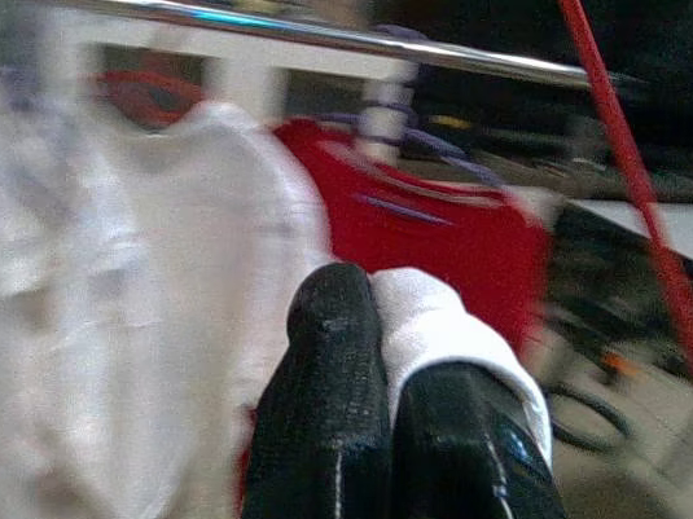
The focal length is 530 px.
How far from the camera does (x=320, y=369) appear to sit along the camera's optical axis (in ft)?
0.214

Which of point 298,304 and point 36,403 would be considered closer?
point 298,304

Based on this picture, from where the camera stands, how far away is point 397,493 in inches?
2.45

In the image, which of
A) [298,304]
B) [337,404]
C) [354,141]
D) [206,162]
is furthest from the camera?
[354,141]

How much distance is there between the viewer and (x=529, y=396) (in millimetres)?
70

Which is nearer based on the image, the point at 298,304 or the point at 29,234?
the point at 298,304

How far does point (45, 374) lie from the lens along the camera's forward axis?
42.4 cm

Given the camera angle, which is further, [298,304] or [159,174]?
[159,174]

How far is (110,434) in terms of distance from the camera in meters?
0.429

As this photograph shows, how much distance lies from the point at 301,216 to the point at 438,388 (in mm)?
323

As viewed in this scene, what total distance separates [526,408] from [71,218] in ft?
1.357

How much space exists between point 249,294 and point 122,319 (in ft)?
0.369

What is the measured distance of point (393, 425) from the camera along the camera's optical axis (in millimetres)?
63

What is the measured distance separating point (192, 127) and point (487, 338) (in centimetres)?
37.3

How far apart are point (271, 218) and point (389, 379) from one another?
0.327 meters

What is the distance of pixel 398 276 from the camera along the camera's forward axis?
0.320ft

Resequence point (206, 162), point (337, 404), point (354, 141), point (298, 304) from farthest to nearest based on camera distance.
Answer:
point (354, 141) → point (206, 162) → point (298, 304) → point (337, 404)

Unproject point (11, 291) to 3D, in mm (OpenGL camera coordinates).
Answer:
(-278, -27, -426)

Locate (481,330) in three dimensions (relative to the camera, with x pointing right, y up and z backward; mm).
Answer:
(19, -10, -76)

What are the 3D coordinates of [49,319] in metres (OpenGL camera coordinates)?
(-0.238, -0.048, -0.415)

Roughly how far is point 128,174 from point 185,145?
0.231 feet

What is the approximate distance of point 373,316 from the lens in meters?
0.079

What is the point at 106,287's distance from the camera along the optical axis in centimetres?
41.7
